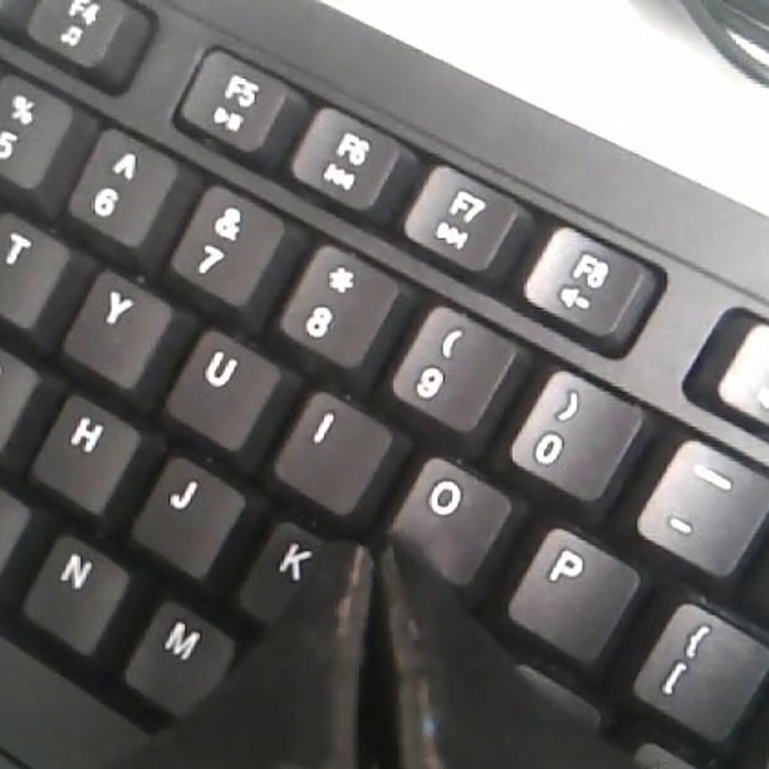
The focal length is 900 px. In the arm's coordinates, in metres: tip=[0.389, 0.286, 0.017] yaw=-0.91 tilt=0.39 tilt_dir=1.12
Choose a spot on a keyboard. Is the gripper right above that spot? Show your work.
Keyboard: pixel (171, 297)
Where the gripper would land: (384, 638)
Gap right in the picture ≈ -0.035 m
Gap up in the picture ≈ 0.048 m
Picture right, in the arm's axes = (cos(yaw), sin(yaw)) = (cos(-0.91), sin(-0.91)) = (0.614, -0.790)
Picture up, in the arm's axes = (-sin(yaw), cos(yaw)) = (0.790, 0.614)
Move = gap right × picture right + gap up × picture up = -0.035 × (0.614, -0.790) + 0.048 × (0.790, 0.614) = (0.016, 0.057) m
New position = tip + move = (0.389, 0.286) + (0.016, 0.057) = (0.405, 0.343) m
Distance to move = √(0.016² + 0.057²) = 0.059 m
Lined up (within 0.02 m)? 0.059 ≥ 0.02, so no
